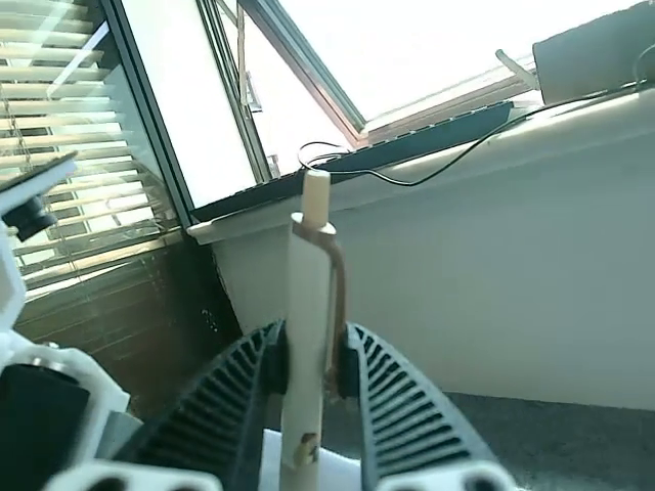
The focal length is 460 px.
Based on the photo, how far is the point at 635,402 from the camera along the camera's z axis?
1.345 feet

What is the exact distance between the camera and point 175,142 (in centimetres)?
76.2

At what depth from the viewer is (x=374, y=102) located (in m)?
1.062

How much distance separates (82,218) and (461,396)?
56.0 centimetres

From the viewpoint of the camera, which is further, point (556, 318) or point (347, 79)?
point (347, 79)

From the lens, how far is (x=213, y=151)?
2.675ft

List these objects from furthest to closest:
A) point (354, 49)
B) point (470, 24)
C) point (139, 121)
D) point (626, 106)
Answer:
point (354, 49) → point (470, 24) → point (139, 121) → point (626, 106)

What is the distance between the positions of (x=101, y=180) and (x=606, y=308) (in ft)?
2.196

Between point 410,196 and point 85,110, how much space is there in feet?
1.724

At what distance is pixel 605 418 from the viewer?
41.3 centimetres

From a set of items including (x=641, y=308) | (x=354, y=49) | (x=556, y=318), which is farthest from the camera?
(x=354, y=49)

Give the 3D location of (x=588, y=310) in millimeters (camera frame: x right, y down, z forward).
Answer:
(220, 57, 409)

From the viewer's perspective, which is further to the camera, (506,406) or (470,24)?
(470,24)

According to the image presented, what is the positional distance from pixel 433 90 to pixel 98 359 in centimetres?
78.1

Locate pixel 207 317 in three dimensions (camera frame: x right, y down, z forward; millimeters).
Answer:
(-213, 115, 742)

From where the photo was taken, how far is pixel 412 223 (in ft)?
1.625

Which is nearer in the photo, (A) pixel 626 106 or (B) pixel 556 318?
(A) pixel 626 106

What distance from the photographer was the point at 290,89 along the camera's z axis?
98.0cm

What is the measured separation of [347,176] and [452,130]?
127 millimetres

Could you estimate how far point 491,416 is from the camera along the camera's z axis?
46.8cm

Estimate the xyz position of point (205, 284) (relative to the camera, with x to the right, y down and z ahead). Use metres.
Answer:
(-0.218, 0.063, 0.746)

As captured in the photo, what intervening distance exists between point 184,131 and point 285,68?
30.6 cm

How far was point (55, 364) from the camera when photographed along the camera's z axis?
0.130m
